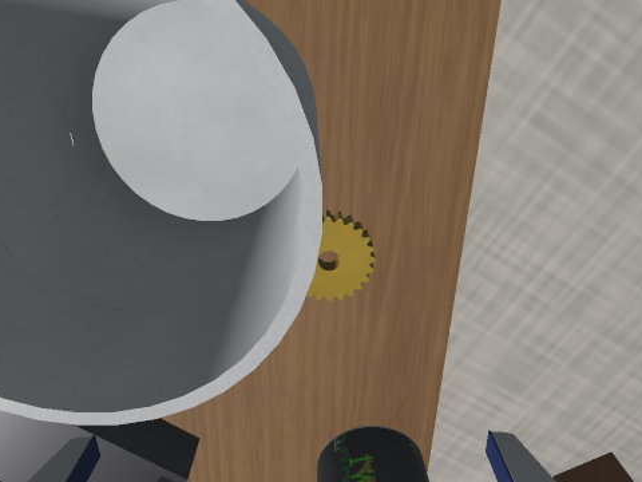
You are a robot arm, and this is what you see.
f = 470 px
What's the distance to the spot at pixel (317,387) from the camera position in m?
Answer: I'd say 0.219 m.
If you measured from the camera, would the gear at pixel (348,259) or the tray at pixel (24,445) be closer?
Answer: Looks like the gear.
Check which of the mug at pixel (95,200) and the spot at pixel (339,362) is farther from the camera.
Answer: The farther one is the spot at pixel (339,362).
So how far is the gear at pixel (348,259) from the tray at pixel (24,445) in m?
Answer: Just about 0.185 m.
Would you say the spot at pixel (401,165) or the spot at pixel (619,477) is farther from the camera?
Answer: The spot at pixel (619,477).
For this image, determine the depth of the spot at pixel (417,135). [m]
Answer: Close to 0.176 m.
